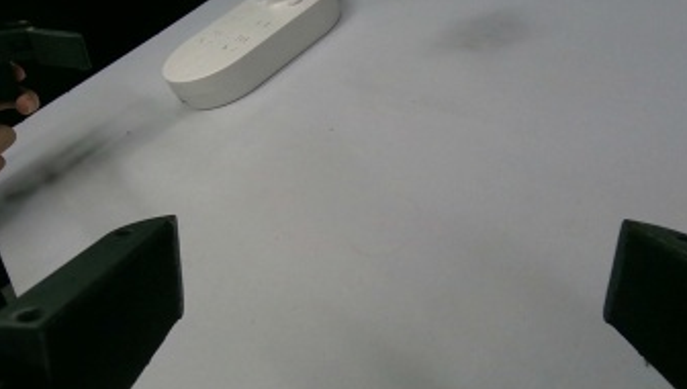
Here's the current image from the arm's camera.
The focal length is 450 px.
> Please report the distance between the lens and pixel (158,283). Give it in centimeters.
Approx. 8.5 centimeters
> How far off is pixel (647,263) from whoever took this picture (centimeters)?
Approx. 8.1 centimeters
> From the camera's point of view, is pixel (516,146) more than 10 centimeters away?
Yes
> Is pixel (454,361) more distant from the camera than 39 centimeters?
No
> Please determine whether pixel (485,248) is closer to the camera than pixel (497,15).
Yes
> Say how far pixel (647,263) is from pixel (54,213). Give it in centimeters.
Approx. 38.8 centimeters
